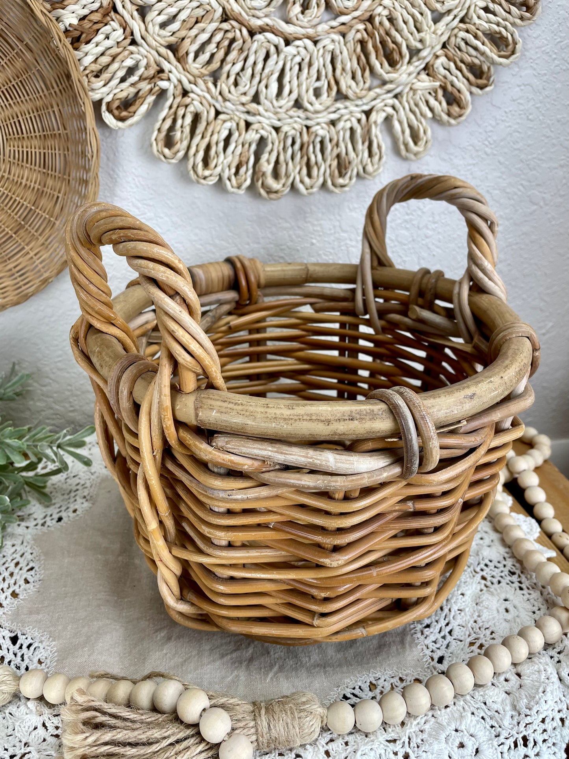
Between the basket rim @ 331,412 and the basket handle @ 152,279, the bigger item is the basket rim.
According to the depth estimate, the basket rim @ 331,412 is 16.1 inches from the camera.
